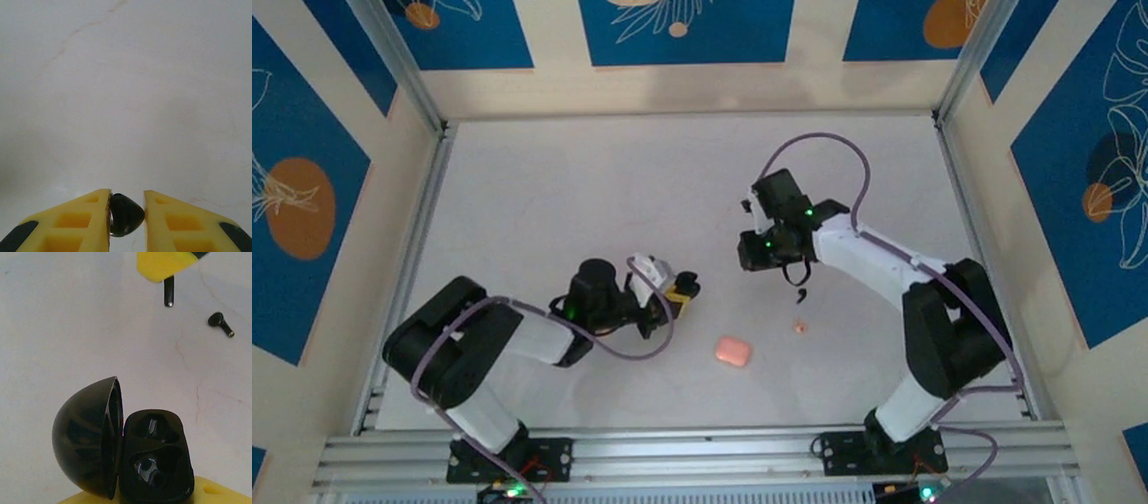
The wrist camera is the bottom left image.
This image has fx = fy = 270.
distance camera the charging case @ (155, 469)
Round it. 8cm
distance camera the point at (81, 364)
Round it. 22cm
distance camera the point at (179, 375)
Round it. 22cm
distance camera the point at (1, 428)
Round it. 18cm
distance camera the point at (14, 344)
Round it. 23cm
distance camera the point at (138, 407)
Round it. 20cm
